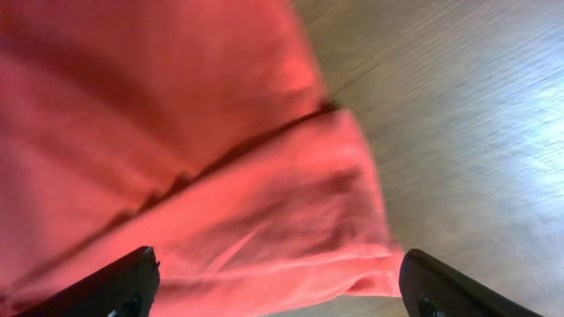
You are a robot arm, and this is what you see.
<question>Camera distance of the spot at 456,27?
[A] 62 mm [B] 128 mm</question>
<answer>B</answer>
<question>Please report the distance between the lens and the spot at 108,144.
[A] 361 mm [B] 202 mm [C] 644 mm</question>
<answer>B</answer>
<question>How much extra depth does the spot at 18,220 have over the spot at 78,116?
[A] 24 mm [B] 38 mm [C] 15 mm [D] 59 mm</question>
<answer>D</answer>
<question>which is deeper the spot at 404,162 or the spot at 33,89
[A] the spot at 404,162 [B] the spot at 33,89</question>
<answer>B</answer>
